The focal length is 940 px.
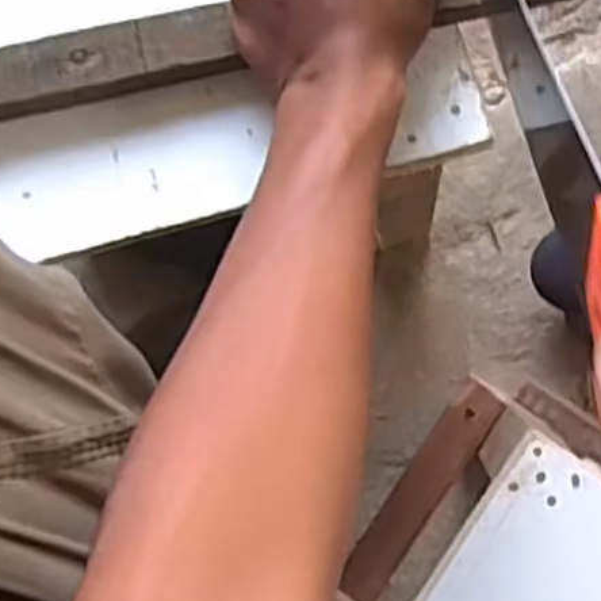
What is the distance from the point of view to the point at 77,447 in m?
0.324

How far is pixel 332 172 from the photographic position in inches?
14.41

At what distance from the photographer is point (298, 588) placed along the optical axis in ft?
0.936

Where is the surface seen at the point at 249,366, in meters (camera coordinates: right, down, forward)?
(-0.016, 0.021, 0.314)

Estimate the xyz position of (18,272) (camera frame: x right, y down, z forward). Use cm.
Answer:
(-9.1, -1.0, 32.3)

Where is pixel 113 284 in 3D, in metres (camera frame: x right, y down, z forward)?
(-0.143, -0.014, 0.760)

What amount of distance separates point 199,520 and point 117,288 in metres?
0.499

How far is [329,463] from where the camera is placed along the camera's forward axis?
31.3 cm

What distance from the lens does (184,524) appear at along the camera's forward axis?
279 millimetres

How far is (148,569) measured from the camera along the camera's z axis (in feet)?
0.882

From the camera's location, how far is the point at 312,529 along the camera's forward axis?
29.7 centimetres

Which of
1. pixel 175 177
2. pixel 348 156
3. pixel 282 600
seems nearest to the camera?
pixel 282 600

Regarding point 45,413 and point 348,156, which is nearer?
point 45,413

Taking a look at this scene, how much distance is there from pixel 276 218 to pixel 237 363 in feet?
0.225

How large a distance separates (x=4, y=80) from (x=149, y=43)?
68 mm

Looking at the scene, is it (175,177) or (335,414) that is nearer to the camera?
(335,414)

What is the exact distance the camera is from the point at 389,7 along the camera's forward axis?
0.403 meters

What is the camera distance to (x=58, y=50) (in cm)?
45.2

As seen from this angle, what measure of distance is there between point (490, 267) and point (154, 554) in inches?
19.20

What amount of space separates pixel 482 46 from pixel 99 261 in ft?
1.122

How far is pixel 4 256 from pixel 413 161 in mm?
207

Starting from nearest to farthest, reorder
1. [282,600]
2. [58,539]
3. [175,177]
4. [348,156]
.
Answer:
[282,600]
[58,539]
[348,156]
[175,177]
